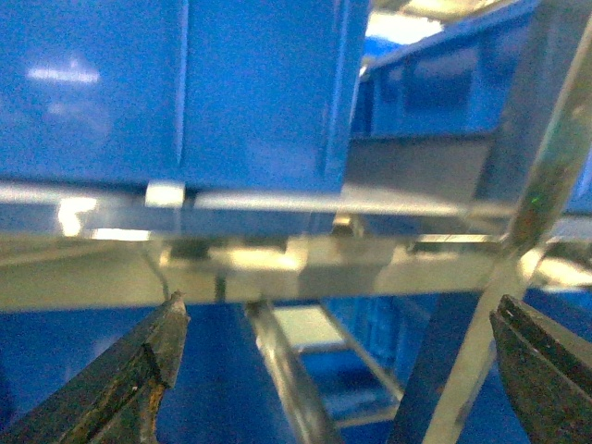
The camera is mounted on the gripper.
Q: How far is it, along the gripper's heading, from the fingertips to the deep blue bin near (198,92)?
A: 15.7 cm.
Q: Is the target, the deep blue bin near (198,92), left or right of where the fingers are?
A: Left.
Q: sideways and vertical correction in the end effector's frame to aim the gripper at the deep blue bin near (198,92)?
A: Left by 7.1 cm, up by 2.9 cm.
